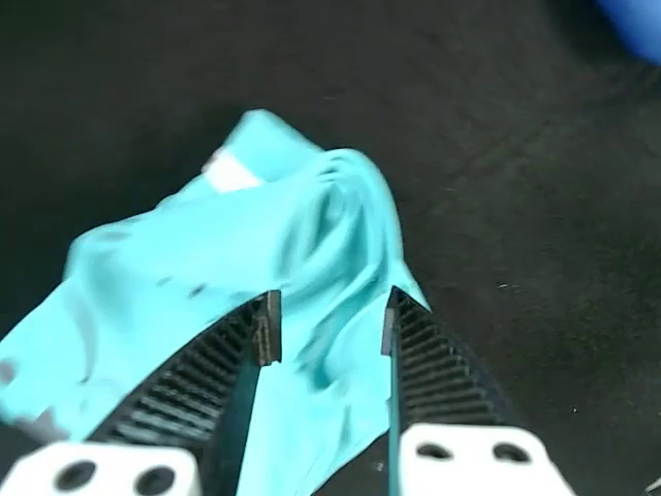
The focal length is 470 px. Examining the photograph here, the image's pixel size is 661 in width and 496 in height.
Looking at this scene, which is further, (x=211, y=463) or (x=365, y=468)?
(x=365, y=468)

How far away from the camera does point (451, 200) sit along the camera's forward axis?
185mm

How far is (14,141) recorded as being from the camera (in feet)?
0.617

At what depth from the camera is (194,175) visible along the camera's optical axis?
18.8cm

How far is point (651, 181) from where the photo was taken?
180 mm

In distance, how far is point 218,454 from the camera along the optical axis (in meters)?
0.082

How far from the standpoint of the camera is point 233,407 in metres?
0.094

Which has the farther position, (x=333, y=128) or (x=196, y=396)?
(x=333, y=128)

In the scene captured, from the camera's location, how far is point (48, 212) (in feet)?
0.635

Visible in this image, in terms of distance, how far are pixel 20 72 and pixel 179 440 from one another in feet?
0.560

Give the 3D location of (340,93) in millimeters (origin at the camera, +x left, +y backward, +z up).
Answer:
(-8, -179, 56)

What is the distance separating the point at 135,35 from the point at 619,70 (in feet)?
0.593

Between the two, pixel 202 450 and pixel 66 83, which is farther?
pixel 66 83

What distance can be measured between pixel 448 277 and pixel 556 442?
88 millimetres

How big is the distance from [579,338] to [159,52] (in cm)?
20.2

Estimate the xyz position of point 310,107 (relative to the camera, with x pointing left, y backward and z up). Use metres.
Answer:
(0.003, -0.181, 0.051)

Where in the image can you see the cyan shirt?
[185,257]

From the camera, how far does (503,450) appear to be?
0.078m
